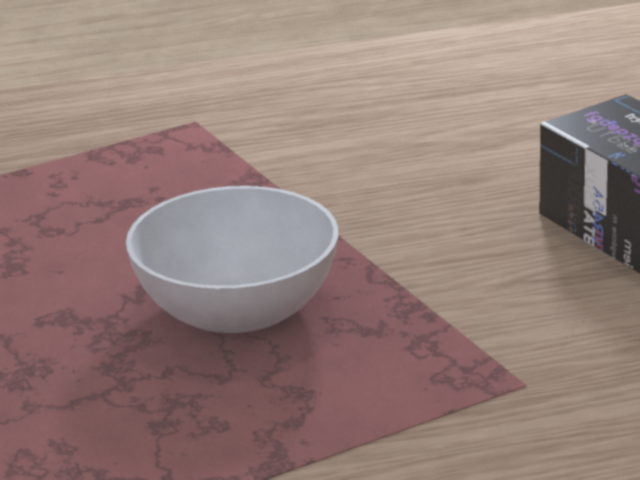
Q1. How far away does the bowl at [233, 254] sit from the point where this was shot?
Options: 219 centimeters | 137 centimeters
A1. 137 centimeters

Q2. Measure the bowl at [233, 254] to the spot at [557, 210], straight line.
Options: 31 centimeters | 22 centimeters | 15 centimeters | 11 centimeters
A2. 22 centimeters

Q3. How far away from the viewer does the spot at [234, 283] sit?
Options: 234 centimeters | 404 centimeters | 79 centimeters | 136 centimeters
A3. 136 centimeters

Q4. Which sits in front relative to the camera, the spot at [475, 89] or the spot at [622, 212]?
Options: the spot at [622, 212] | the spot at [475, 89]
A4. the spot at [622, 212]

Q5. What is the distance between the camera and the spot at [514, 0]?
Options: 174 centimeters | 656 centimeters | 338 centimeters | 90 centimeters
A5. 338 centimeters

